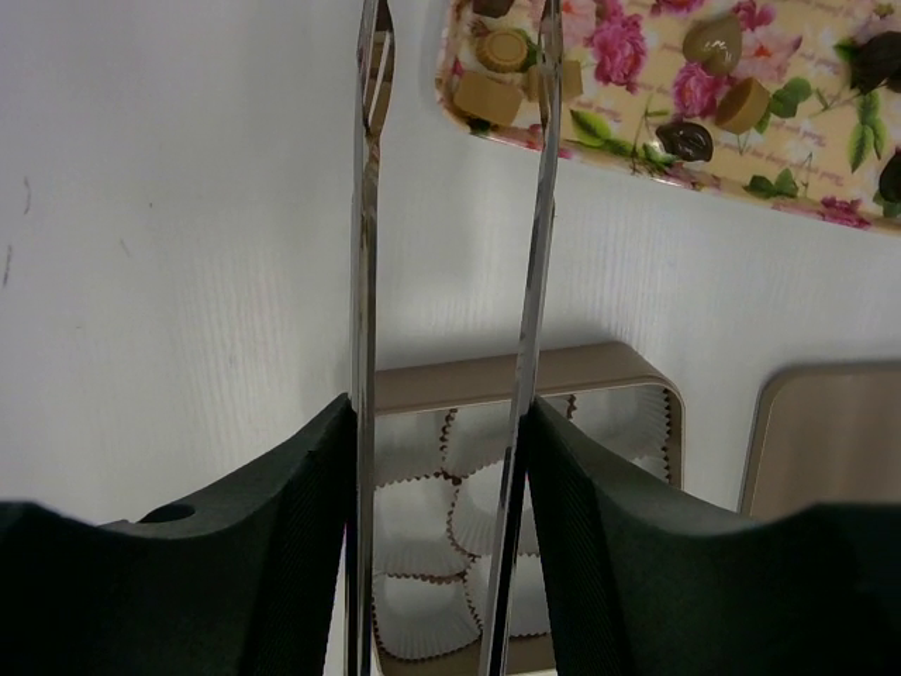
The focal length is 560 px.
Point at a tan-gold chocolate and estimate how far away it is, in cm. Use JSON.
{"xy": [742, 106], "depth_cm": 27.2}
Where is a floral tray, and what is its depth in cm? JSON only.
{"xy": [814, 155], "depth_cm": 30.2}
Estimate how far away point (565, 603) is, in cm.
9.3
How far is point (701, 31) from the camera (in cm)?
27.4
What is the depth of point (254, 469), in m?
0.093
